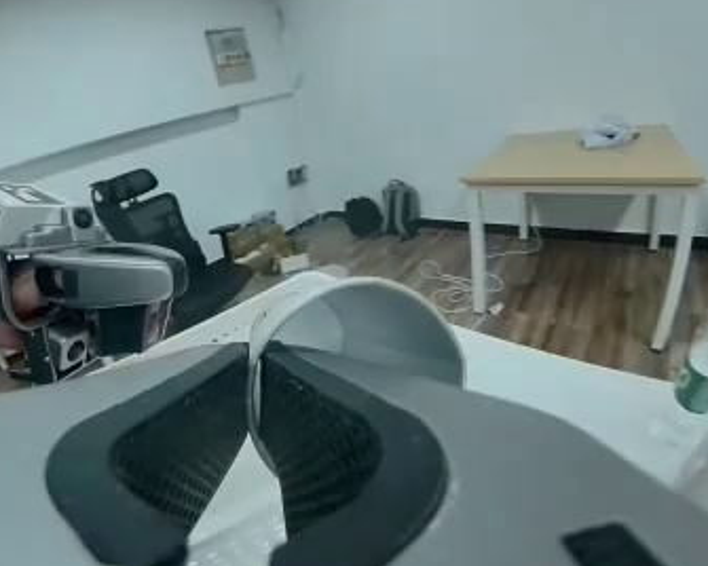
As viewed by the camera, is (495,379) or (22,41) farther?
(22,41)

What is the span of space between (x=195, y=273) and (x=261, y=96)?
74.61 inches

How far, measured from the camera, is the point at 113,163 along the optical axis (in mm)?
1882

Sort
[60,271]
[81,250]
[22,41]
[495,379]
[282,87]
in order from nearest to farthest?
1. [60,271]
2. [81,250]
3. [495,379]
4. [22,41]
5. [282,87]

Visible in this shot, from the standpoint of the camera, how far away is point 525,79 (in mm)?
1774

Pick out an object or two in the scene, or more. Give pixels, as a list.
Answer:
- cup [360,322]

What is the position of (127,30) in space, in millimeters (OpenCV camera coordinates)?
(-1689, -1923, 1543)

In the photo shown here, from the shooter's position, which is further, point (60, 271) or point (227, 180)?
point (227, 180)

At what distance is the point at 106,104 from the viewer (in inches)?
65.03

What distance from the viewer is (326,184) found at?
10.750 feet

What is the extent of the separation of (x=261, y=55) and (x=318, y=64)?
1.905ft

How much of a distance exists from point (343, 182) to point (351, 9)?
162.7 centimetres

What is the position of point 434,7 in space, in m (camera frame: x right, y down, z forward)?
(0.700, -1.825, 1.763)

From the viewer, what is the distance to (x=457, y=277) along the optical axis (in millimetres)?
2153

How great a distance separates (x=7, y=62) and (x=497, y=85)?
11.501ft

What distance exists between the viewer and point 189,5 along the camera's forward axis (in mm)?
1810

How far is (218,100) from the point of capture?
2300 millimetres

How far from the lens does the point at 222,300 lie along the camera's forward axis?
1559mm
